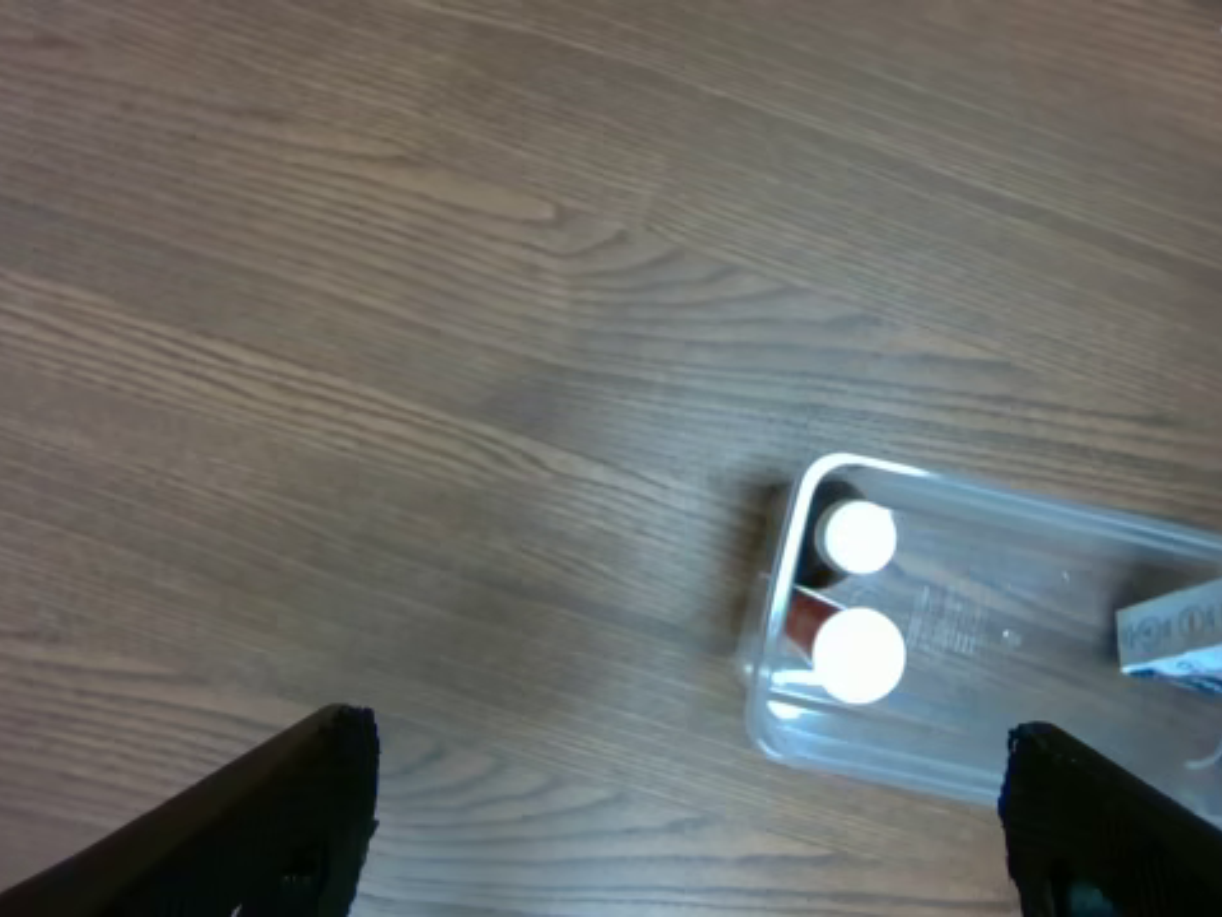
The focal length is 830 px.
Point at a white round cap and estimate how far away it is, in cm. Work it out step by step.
Location: (856, 653)
Edge pixels: (826, 622), (892, 689)
Apparent size = √((892 - 826)² + (689 - 622)²) = 94 px
Physical size ≈ 3.5 cm
Depth = focal length × physical size / apparent size = 830 × 3.5 / 94 = 30.9 cm
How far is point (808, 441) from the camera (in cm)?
44.7
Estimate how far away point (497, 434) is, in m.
0.43
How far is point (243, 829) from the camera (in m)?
0.07
